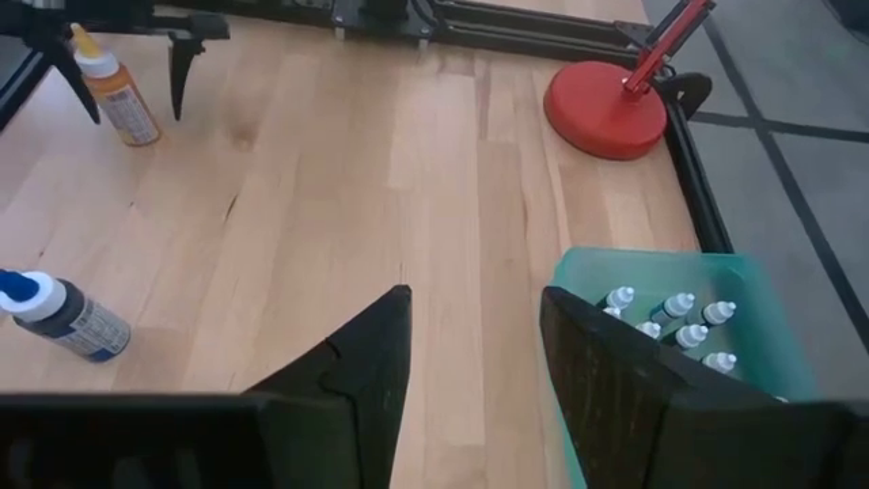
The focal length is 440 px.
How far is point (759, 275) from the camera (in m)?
0.380
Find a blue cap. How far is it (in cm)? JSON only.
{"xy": [22, 294], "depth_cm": 25.5}
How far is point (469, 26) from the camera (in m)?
0.587
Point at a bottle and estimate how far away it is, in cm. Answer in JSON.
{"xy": [49, 307], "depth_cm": 26.4}
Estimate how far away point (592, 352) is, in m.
0.078
